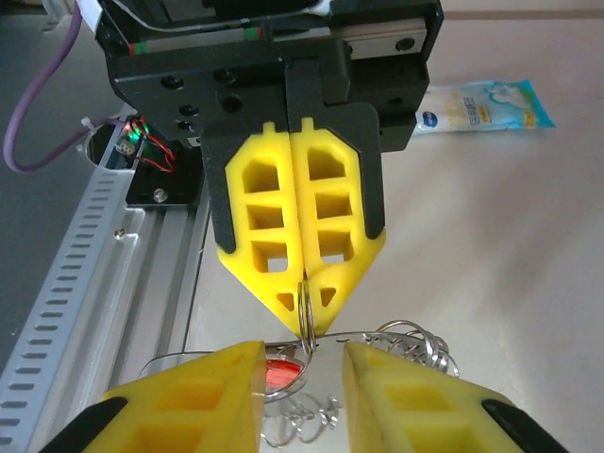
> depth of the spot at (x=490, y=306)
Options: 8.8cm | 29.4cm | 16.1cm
29.4cm
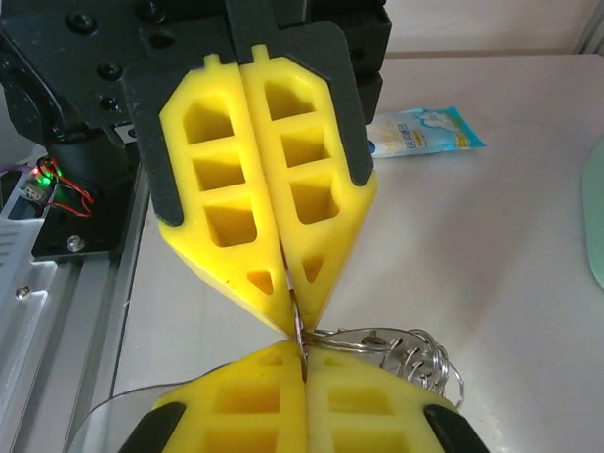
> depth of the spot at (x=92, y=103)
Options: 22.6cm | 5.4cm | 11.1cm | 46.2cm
11.1cm
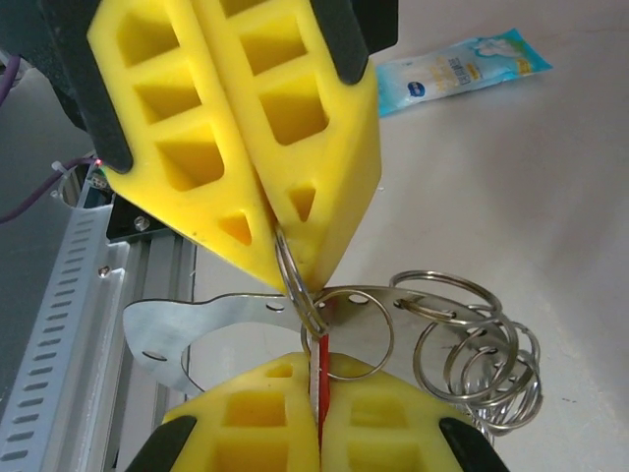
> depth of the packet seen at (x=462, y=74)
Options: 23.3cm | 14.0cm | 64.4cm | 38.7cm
38.7cm
